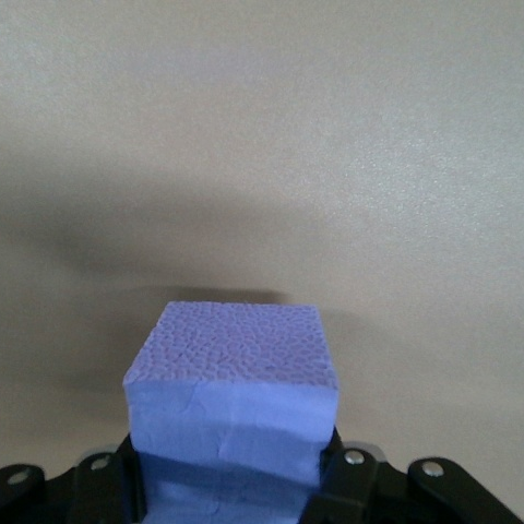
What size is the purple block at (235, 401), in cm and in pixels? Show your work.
Actual size: about 5.4 cm
Opposite edges: (128, 401), (337, 401)
Apparent size = 337 - 128 = 209 px
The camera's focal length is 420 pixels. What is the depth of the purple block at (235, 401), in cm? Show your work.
Depth = focal length * actual size / apparent size = 420 * 5.4 / 209 = 10.9 cm
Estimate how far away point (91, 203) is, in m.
0.190
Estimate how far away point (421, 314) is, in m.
0.197
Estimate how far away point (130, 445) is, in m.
0.124
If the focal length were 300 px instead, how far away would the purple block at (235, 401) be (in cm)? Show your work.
Depth = focal length * actual size / apparent size = 300 * 5.4 / 209 = 7.8 cm
